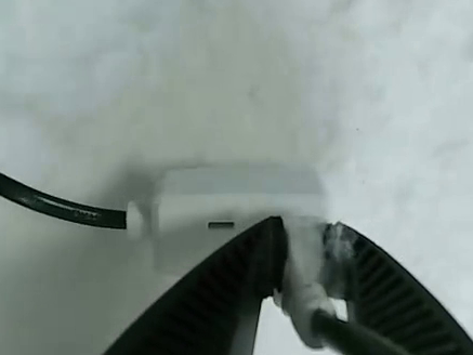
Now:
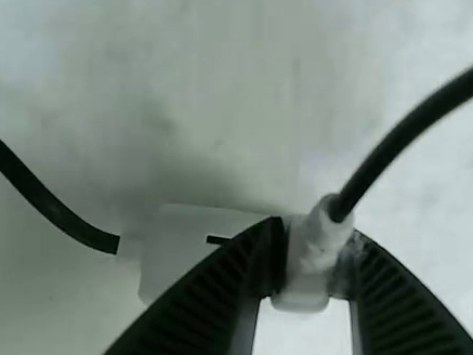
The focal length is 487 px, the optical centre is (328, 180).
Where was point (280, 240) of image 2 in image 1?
on the gripper
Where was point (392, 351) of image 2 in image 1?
on the gripper
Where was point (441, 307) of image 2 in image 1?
on the gripper
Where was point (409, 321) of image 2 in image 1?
on the gripper
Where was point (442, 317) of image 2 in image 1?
on the gripper
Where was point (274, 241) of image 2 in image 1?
on the gripper
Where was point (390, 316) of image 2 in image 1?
on the gripper
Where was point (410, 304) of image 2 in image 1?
on the gripper
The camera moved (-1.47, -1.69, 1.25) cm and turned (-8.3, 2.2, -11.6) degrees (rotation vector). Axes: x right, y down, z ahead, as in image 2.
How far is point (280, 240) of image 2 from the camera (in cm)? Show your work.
Match in image 1: it moves with the camera, so can't triangulate
Depth by eye ≈ 12.9 cm
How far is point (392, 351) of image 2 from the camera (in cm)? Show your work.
Match in image 1: it moves with the camera, so can't triangulate
Depth by eye ≈ 9.0 cm
